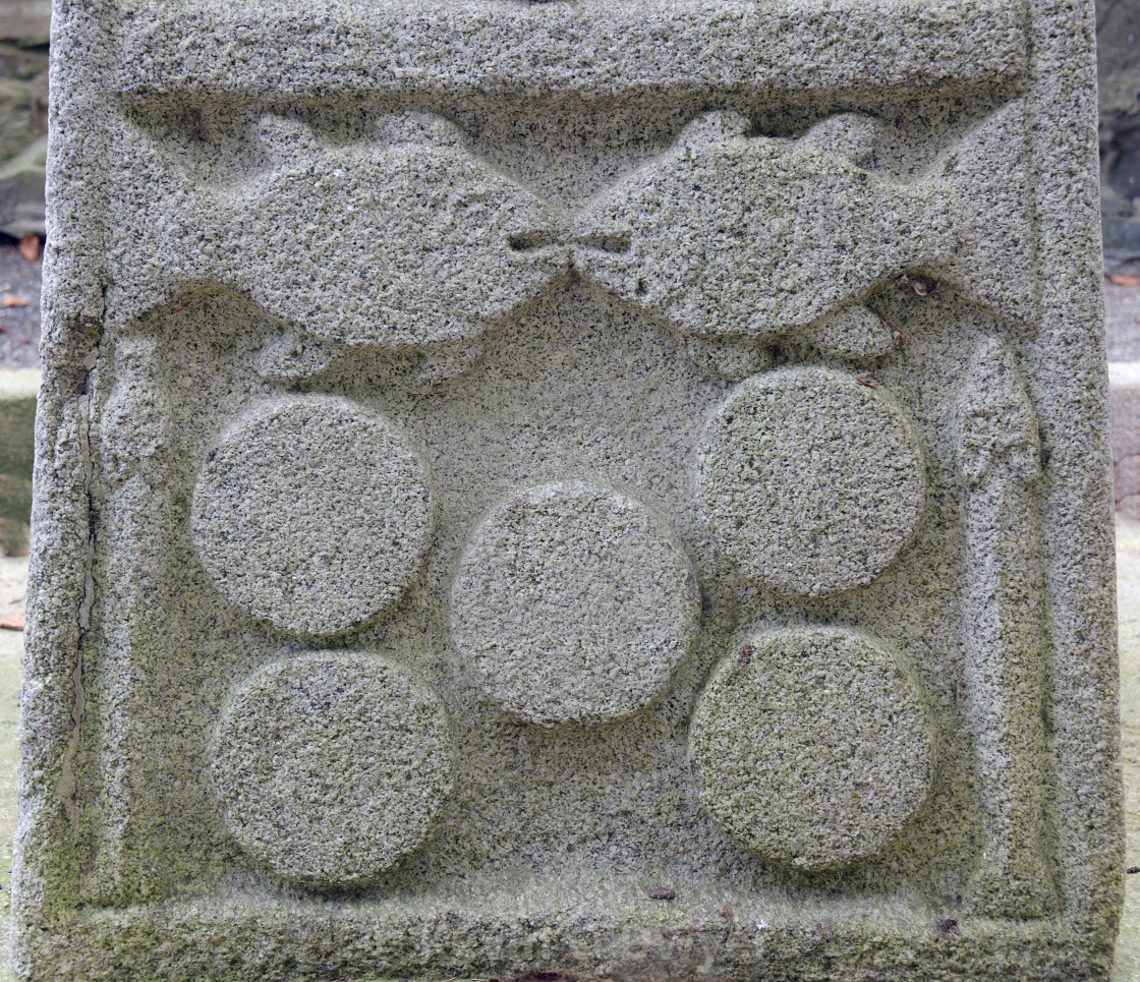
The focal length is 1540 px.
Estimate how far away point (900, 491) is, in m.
0.75
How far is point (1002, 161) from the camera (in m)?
0.75
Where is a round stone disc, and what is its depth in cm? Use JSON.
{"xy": [575, 605], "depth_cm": 75.3}
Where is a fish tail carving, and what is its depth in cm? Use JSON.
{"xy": [991, 217], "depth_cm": 74.7}
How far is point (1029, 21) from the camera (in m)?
0.74
